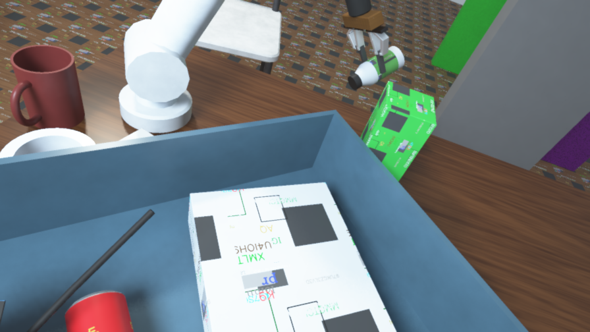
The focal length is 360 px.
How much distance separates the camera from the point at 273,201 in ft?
1.505

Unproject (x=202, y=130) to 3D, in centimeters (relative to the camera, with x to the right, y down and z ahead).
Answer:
(-11.4, -4.3, 43.7)

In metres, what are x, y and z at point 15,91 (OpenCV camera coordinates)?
(-0.358, -0.096, 0.456)

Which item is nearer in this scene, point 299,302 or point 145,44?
point 299,302

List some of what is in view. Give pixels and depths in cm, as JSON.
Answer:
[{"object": "mug", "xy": [47, 89], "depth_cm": 48.5}, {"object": "bottle", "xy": [373, 71], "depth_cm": 68.4}]

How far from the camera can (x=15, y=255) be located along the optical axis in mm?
394

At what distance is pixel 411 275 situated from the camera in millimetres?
463

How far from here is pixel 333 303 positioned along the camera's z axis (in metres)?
0.381

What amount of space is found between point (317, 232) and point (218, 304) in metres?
0.147

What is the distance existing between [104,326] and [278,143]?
0.306 m

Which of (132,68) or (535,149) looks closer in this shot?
(132,68)

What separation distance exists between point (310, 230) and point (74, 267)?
27.3 centimetres

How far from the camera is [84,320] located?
0.322 metres

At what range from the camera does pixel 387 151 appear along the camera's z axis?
19.74 inches

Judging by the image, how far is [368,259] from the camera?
1.673ft

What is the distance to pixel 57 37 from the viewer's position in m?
1.763

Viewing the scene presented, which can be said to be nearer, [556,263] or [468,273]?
[468,273]

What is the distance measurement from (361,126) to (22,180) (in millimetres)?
574
